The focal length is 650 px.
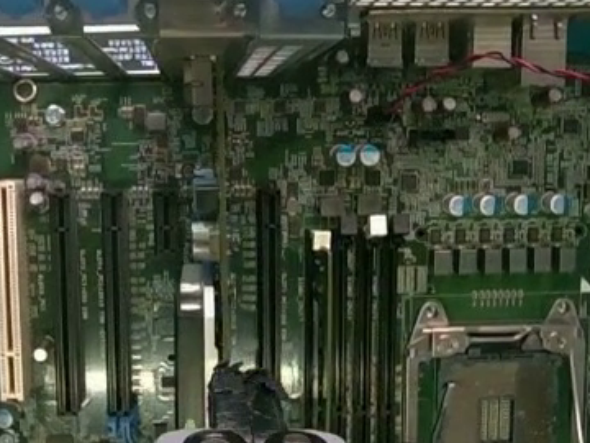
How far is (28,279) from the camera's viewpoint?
0.249 m

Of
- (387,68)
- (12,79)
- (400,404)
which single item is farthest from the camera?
(400,404)

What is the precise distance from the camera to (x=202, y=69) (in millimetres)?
181

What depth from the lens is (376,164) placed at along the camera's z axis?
266mm

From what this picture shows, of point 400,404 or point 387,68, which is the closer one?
point 387,68

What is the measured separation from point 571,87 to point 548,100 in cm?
1.2

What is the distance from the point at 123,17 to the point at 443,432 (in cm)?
22.0

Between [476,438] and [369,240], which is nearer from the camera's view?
[369,240]

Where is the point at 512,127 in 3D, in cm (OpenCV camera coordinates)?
(8.4, -3.7, 26.2)

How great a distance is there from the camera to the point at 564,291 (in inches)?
11.22

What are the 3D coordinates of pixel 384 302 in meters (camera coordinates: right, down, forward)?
(0.036, 0.033, 0.273)

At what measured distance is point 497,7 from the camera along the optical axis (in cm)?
23.0

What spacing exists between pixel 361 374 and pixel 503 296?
0.067 meters

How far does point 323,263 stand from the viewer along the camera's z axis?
0.249 meters

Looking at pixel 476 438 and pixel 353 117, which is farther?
pixel 476 438

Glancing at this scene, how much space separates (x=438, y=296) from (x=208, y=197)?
0.414 feet

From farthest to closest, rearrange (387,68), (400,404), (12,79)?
1. (400,404)
2. (387,68)
3. (12,79)

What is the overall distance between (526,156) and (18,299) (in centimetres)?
21.1

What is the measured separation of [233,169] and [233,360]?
0.255 ft

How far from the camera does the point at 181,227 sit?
0.840 ft

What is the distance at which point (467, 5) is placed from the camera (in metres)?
0.224

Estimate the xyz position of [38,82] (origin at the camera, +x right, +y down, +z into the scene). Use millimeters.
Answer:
(-101, -54, 241)

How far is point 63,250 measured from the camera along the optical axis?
24.4 centimetres
